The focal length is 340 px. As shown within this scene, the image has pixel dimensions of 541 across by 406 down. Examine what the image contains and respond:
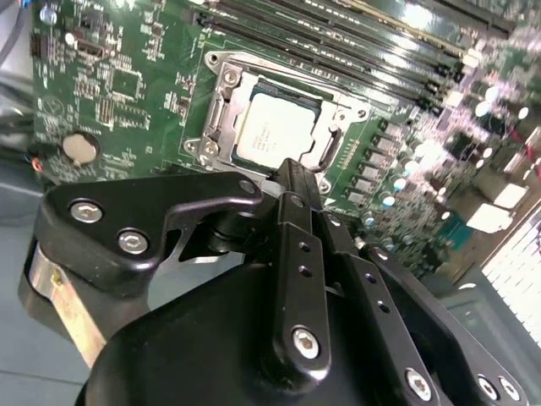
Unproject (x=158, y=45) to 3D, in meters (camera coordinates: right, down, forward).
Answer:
(-0.061, -0.086, 0.184)

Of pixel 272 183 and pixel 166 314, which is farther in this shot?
pixel 272 183

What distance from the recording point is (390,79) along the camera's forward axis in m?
0.194

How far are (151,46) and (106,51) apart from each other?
0.079ft

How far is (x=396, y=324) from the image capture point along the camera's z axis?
0.078 meters

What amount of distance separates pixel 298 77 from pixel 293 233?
0.126 meters

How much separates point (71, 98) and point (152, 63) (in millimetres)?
56

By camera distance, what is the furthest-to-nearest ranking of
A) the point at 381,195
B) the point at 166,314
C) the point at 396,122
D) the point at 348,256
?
1. the point at 381,195
2. the point at 396,122
3. the point at 348,256
4. the point at 166,314

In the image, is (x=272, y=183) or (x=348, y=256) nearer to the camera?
(x=348, y=256)

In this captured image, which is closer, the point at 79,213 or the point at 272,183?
the point at 79,213

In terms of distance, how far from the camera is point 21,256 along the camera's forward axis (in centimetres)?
18.3

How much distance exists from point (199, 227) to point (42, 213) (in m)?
0.048

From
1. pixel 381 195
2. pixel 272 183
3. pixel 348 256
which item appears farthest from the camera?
pixel 381 195

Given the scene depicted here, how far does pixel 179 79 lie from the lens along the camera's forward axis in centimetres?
19.5

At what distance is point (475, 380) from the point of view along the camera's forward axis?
0.076m

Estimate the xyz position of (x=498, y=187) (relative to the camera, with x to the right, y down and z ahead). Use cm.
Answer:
(14.6, -0.9, 21.1)

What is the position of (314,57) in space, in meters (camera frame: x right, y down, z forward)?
(0.026, -0.080, 0.187)

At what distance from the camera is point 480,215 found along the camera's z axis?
21.4cm

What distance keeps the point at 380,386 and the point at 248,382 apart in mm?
27

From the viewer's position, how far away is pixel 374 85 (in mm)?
197

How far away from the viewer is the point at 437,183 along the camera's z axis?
0.747 ft

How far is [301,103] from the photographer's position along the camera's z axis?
7.80 inches

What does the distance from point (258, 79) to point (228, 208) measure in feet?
0.364
